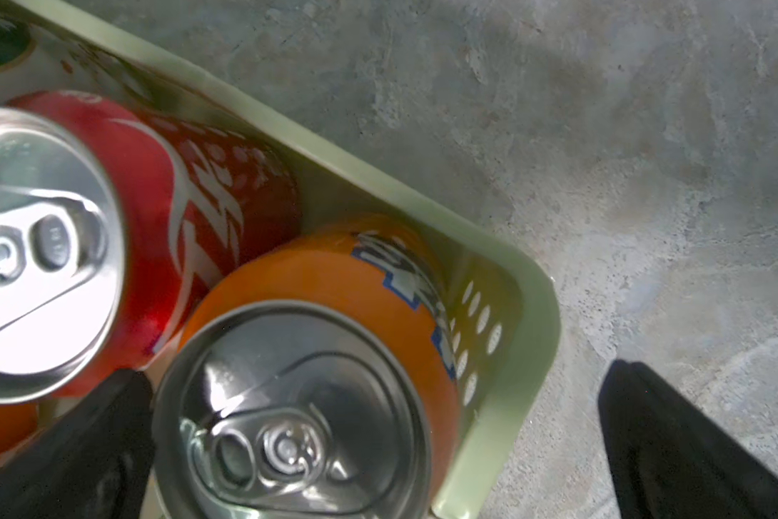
Please report the up or down distance, in the wrist camera image, between the gripper's pointing line and the orange can located at (289, 434). Give it in millimeters.
In the gripper's frame, the orange can located at (289, 434) sits relative to its pointing line, up or down, at 13mm up.
The orange can located at (289, 434), left of the hand or right of it?
In this image, the orange can located at (289, 434) sits on the gripper's left.
